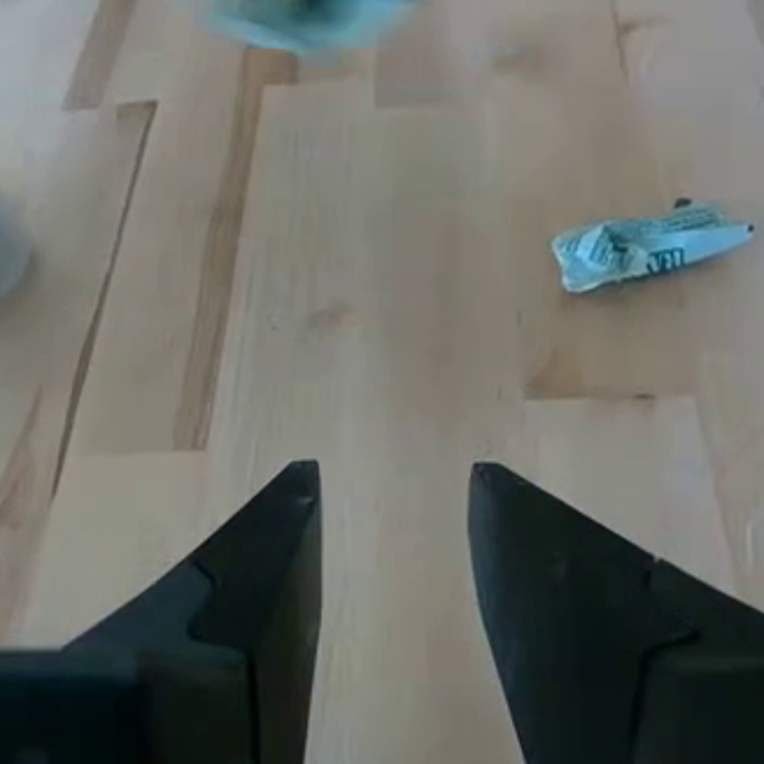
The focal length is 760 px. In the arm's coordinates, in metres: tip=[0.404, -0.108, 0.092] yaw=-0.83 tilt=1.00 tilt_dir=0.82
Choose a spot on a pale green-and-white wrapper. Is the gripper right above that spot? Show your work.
Pale green-and-white wrapper: at (618, 250)
Where the gripper would land: (417, 653)
Gap right in the picture ≈ 0.063 m
Gap up in the picture ≈ 0.098 m
Picture right, in the arm's axes = (cos(yaw), sin(yaw)) = (cos(-0.83), sin(-0.83)) = (0.675, -0.738)
Picture up, in the arm's axes = (-sin(yaw), cos(yaw)) = (0.738, 0.675)
Move = gap right × picture right + gap up × picture up = 0.063 × (0.675, -0.738) + 0.098 × (0.738, 0.675) = (0.115, 0.020) m
Goal = tip + move = (0.404, -0.108) + (0.115, 0.020) = (0.519, -0.088) m
Distance to move = √(0.115² + 0.020²) = 0.117 m
Lined up (within 0.02 m)? 0.117 ≥ 0.02, so no
